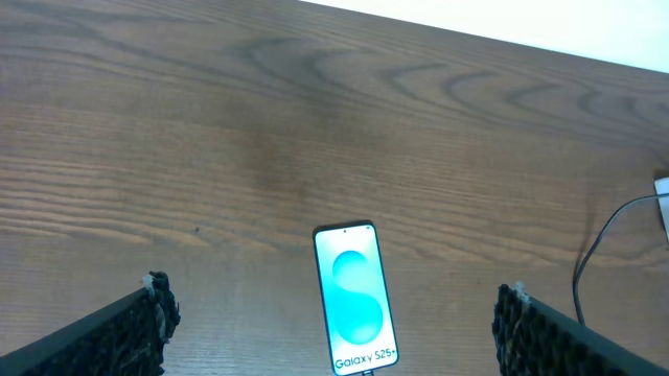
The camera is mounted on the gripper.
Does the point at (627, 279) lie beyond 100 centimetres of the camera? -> No
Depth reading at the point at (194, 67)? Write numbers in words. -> Forty-two centimetres
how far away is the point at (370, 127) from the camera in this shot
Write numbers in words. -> Forty-five centimetres
